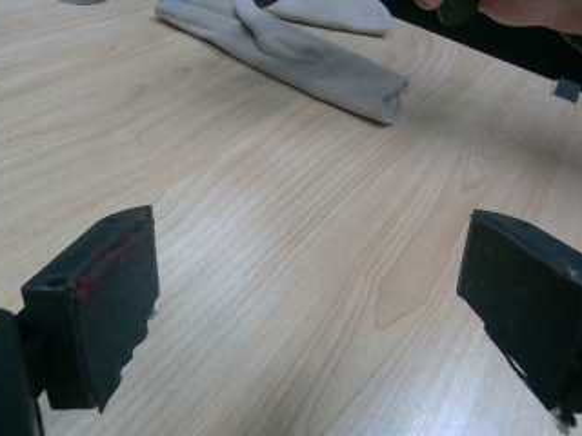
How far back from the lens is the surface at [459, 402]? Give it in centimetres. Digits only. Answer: 16.4
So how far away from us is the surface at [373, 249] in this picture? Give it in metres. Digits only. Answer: 0.213
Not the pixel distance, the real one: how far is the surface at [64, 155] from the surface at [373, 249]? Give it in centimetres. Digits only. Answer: 18.3
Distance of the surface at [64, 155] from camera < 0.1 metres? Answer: nope
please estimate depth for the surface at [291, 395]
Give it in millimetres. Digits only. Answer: 154
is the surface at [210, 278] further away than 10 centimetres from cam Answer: yep
